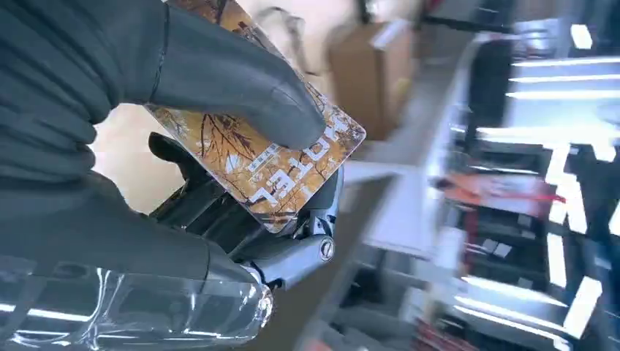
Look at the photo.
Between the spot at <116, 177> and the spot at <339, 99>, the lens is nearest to the spot at <116, 177>.
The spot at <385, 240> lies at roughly 61 cm from the camera.
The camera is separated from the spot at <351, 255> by 30 cm.
